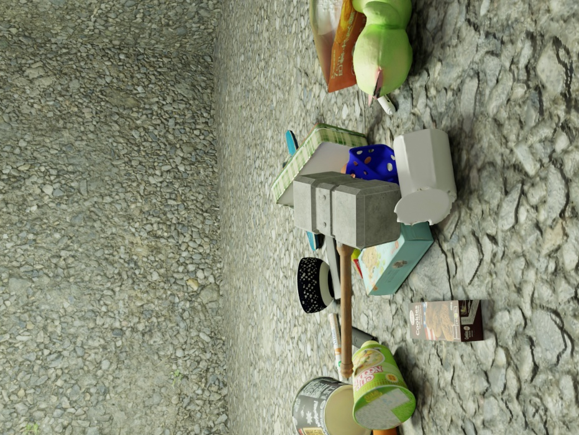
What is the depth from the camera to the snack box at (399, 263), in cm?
89.8
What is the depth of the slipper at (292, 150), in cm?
134.3
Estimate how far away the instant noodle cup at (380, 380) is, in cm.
90.9
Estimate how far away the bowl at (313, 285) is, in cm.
121.5
